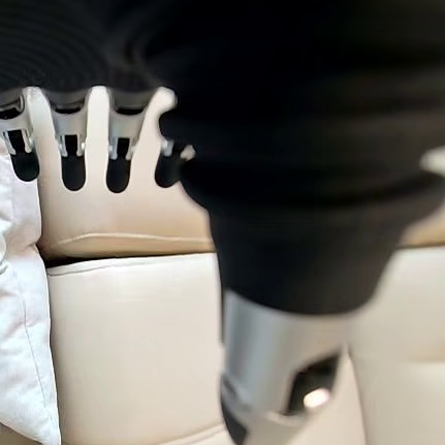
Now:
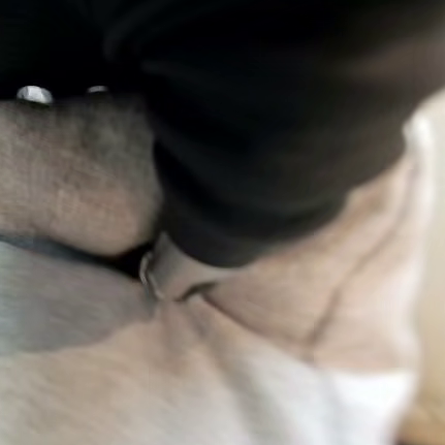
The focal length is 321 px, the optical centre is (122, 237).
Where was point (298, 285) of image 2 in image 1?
[16, 256]
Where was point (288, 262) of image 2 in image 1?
[10, 250]
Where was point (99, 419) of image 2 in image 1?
out of view
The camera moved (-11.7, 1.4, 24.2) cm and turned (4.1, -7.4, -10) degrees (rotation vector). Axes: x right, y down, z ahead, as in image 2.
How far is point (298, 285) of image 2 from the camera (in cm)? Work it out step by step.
Same point in image 1: (16, 256)
Lens distortion: small
Without the rotation = (16, 256) rotated by (-4.1, 7.4, 10) degrees = (56, 263)
Disparity in x = 56 - 298 = -242 px
Pixels from centre = 56 - 122 = -66 px
Depth = (focal length * move right - pixels from centre * move ahead) / disparity = (321 * (-11.7) - (-66) * 24.2) / (-242) = (-3755.7 - (-1597.2)) / (-242) = -2158.5 / (-242) = 8.9 cm
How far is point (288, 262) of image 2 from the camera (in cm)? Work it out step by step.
Same point in image 1: (10, 250)
Lens distortion: small
Without the rotation = (10, 250) rotated by (-4.1, 7.4, 10) degrees = (52, 257)
Disparity in x = 52 - 288 = -236 px
Pixels from centre = 52 - 122 = -70 px
Depth = (focal length * move right - pixels from centre * move ahead) / disparity = (321 * (-11.7) - (-70) * 24.2) / (-236) = (-3755.7 - (-1694)) / (-236) = -2061.7 / (-236) = 8.7 cm
